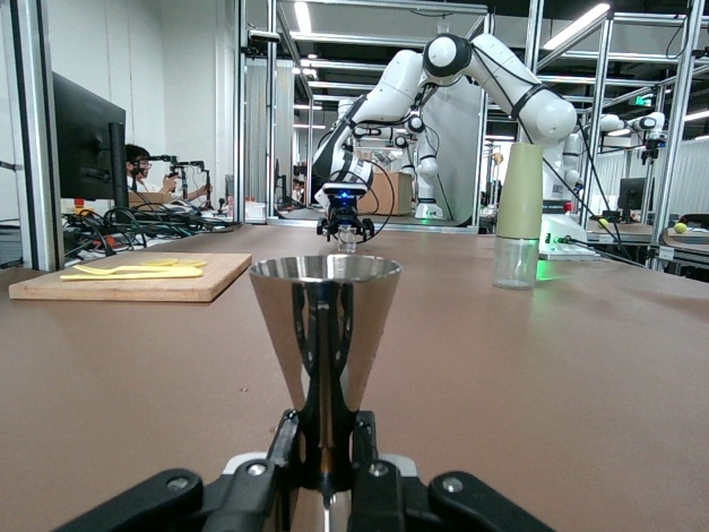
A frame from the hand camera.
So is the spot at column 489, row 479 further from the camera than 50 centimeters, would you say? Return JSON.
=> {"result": false}
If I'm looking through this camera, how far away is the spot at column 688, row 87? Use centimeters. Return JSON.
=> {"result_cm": 173.4}
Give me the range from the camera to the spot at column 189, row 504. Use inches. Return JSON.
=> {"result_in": 4.2}
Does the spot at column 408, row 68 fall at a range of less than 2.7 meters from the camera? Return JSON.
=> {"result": true}
